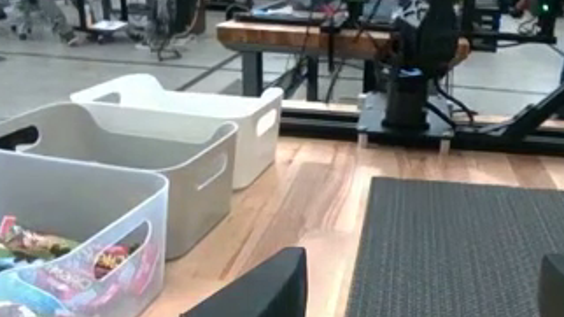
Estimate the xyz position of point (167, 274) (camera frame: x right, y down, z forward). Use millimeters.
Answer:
(-88, 92, 469)

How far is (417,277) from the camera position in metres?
0.45

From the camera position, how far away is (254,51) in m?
1.73

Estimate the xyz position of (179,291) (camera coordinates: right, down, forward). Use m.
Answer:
(-0.075, 0.101, 0.444)

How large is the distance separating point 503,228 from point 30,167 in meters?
0.41

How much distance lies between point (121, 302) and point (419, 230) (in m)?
0.27

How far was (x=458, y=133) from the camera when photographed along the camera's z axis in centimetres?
74.1

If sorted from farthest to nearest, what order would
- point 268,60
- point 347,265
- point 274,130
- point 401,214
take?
point 268,60
point 274,130
point 401,214
point 347,265

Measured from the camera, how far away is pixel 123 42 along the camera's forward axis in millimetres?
5005

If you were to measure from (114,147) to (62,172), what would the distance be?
156 mm

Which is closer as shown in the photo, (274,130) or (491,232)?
(491,232)

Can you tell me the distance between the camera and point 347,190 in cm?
62.0

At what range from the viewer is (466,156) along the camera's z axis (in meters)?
0.71

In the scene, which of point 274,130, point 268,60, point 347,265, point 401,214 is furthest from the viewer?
point 268,60

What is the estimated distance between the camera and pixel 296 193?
24.08 inches

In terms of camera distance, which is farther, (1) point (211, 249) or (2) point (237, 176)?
(2) point (237, 176)

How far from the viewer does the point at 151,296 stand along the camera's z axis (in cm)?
43.5

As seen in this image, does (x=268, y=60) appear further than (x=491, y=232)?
Yes

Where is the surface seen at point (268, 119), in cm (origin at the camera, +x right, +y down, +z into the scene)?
(-1.2, -4.5, 68.1)

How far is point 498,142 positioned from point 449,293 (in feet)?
1.23

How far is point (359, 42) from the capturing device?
1658mm

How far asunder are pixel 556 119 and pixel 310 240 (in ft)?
1.56

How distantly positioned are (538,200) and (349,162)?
0.23 meters
